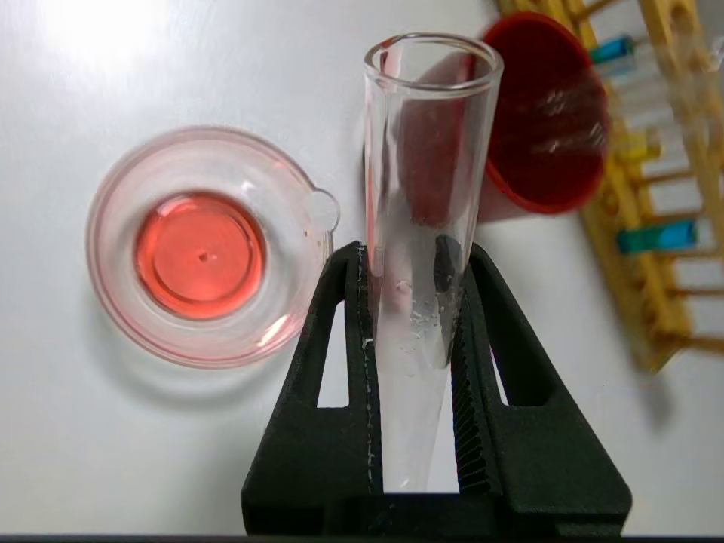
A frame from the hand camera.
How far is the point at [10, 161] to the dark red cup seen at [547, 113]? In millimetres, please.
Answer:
Estimated: 222 mm.
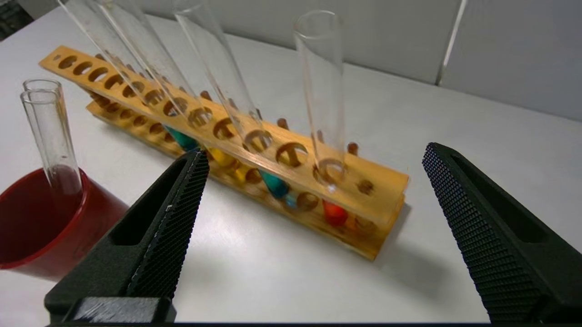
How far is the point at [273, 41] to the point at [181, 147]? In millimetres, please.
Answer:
Estimated: 219 mm.
